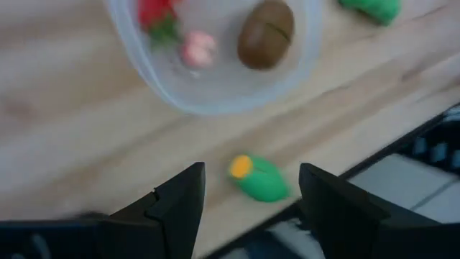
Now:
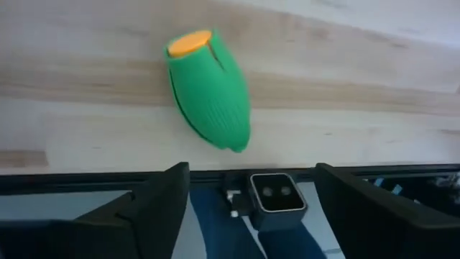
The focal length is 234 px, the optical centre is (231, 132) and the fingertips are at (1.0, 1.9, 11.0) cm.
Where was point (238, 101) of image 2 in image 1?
[274, 179]
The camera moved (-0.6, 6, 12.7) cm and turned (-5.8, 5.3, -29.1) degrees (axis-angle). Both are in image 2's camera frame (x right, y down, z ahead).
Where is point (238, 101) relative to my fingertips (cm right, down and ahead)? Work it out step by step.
Same point in image 1: (274, 179)
Lens distortion: small
Without the rotation = (274, 179) rotated by (5.8, -5.3, 29.1) degrees = (231, 165)
Disparity in y = 165 - 101 = 64 px
Pixels from centre = 165 - 132 = 33 px
Depth = (focal length × move down - pixels from centre × move ahead) / disparity = (234 × 6 - 33 × 12.7) / 64 = (1404 - 419.1) / 64 = 984.9 / 64 = 15.4 cm
Right of the camera = (x - centre x) × depth / focal length = (238 - 231) × 15.4 / 234 = 0.5 cm
Down from the camera = (y - centre y) × depth / focal length = (101 - 132) × 15.4 / 234 = -2.0 cm
Offset = (right, down, depth) - fingertips = (0.5, -2.0, 15.4) - (1.0, 1.9, 11.0) = (-0.5, -3.9, 4.4) cm
Between the fingers? no
